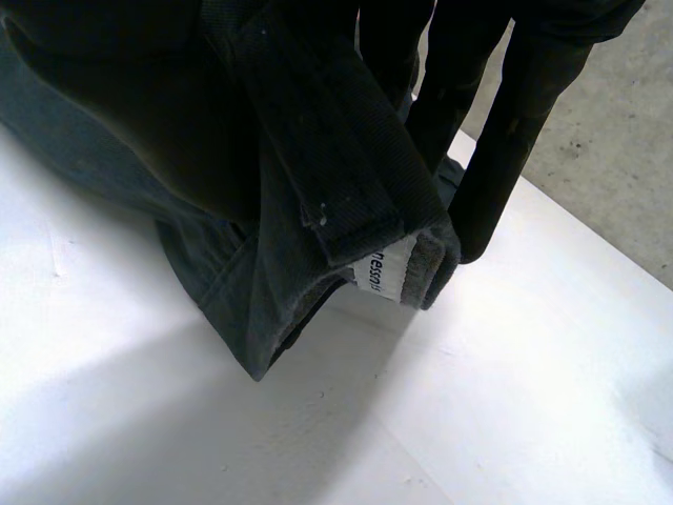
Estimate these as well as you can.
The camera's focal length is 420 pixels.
The 3D distance between the spot at pixel (92,375) and the spot at pixel (67,478) comes to 0.035m.
Looking at the spot at pixel (92,375) and the spot at pixel (532,357), the camera sits closer to the spot at pixel (92,375).
The camera is separated from the spot at pixel (51,259) by 0.179m.
